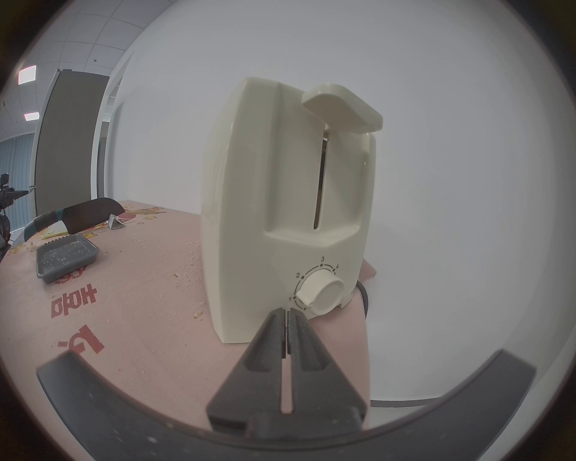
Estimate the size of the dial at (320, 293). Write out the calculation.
True span ~ 2.7 cm
Endpoints: (308, 309), (335, 275)
Span in pixels = sqrt((335 - 308)**2 + (309 - 275)**2) = 43 px
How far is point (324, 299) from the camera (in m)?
0.094
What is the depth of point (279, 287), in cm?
8.6
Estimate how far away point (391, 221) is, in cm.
28.8
